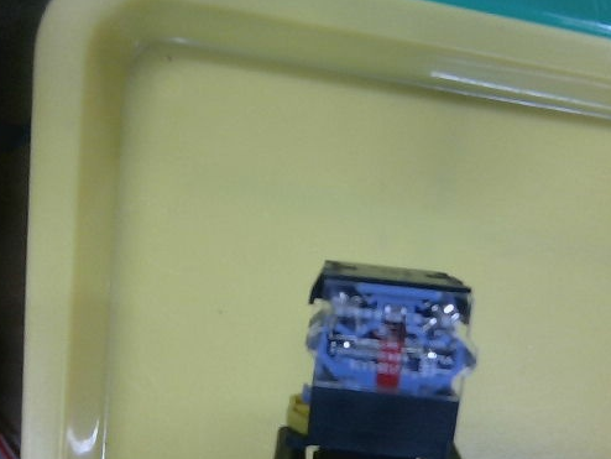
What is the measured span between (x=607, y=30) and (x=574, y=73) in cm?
4.8

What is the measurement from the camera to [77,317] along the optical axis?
197mm

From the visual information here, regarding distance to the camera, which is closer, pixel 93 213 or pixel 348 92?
pixel 93 213

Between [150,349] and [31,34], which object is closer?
[31,34]

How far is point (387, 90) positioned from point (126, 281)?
0.125 meters

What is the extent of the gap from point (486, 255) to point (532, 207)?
28 millimetres

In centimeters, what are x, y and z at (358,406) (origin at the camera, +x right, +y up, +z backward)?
(1.2, -4.1, -13.2)

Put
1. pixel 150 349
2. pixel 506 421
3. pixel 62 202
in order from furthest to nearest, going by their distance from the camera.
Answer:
pixel 506 421 → pixel 150 349 → pixel 62 202

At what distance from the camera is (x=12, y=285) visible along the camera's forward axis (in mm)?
217

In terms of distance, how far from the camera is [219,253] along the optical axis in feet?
0.740

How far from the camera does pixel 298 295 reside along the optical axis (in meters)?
0.234

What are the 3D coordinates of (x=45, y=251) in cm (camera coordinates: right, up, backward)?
(-8.5, -0.7, -18.9)

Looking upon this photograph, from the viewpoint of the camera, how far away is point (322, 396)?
132 millimetres

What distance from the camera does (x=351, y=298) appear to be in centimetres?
13.5

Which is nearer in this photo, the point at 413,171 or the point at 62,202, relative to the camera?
the point at 62,202

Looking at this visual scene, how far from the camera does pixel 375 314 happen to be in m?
0.133

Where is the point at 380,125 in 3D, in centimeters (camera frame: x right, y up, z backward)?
(2.9, 4.1, -22.5)

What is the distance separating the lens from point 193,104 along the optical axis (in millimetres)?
212

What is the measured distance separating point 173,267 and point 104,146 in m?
0.053

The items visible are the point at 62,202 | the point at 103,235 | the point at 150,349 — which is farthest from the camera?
the point at 150,349

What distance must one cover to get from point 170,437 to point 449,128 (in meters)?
0.172

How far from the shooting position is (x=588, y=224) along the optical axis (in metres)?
0.249

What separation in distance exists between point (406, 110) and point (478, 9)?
1.90 inches
